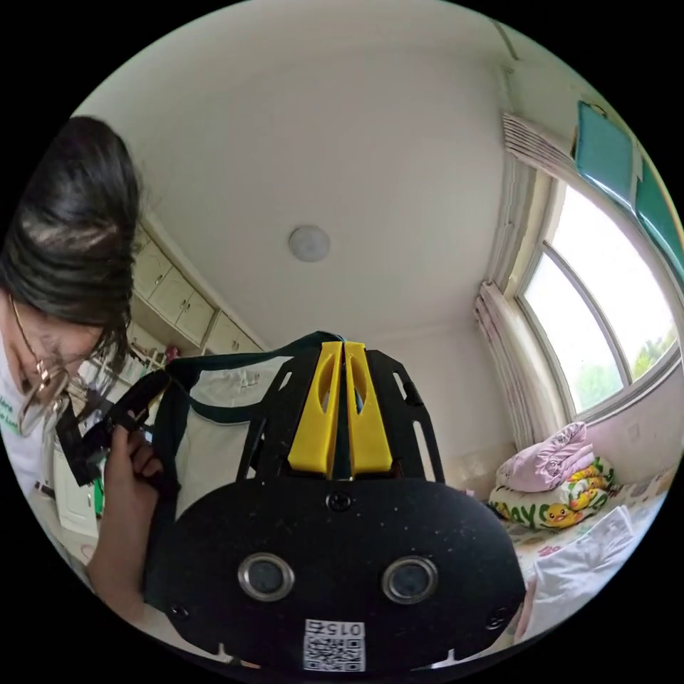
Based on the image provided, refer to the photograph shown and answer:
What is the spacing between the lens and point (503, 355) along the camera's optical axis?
7.765 feet

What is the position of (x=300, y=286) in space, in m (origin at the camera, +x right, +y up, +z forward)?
(-0.612, 0.860, 2.675)

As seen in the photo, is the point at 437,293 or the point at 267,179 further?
the point at 437,293

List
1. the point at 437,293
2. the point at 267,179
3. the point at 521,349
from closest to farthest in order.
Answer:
the point at 267,179, the point at 521,349, the point at 437,293

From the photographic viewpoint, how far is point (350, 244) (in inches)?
85.86

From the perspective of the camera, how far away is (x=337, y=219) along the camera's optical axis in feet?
6.26

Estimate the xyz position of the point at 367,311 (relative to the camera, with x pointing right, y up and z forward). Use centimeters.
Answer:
(35.4, 59.6, 310.8)

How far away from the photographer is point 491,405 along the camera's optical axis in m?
2.45

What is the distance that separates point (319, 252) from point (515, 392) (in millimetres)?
3130

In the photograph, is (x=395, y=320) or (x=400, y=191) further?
(x=395, y=320)

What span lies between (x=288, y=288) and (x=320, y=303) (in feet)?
1.73

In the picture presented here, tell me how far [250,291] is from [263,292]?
0.675ft

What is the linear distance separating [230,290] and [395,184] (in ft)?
8.24

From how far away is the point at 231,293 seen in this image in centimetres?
265.5

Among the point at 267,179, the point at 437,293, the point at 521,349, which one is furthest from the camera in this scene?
the point at 437,293

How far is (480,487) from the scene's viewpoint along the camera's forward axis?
6.209 ft

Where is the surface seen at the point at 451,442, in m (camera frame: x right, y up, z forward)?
(1.473, -1.289, 2.380)

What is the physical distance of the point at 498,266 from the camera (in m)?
2.27

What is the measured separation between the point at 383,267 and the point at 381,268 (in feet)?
0.10

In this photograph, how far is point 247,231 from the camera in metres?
1.91

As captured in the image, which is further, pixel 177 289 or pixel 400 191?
pixel 177 289

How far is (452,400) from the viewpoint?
2685mm

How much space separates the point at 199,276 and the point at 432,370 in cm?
376.7
